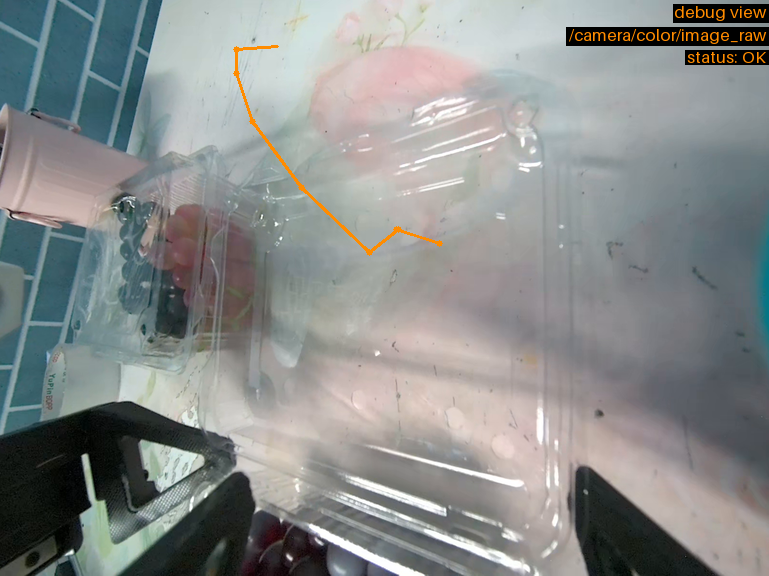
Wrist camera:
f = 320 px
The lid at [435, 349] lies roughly 3 in from the fingertips.
